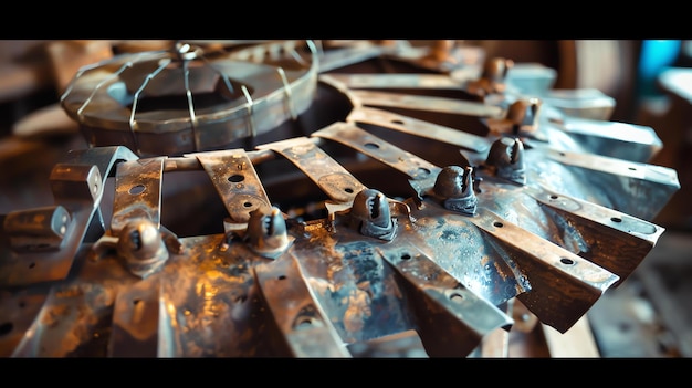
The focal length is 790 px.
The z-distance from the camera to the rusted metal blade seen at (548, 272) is 46.2cm.
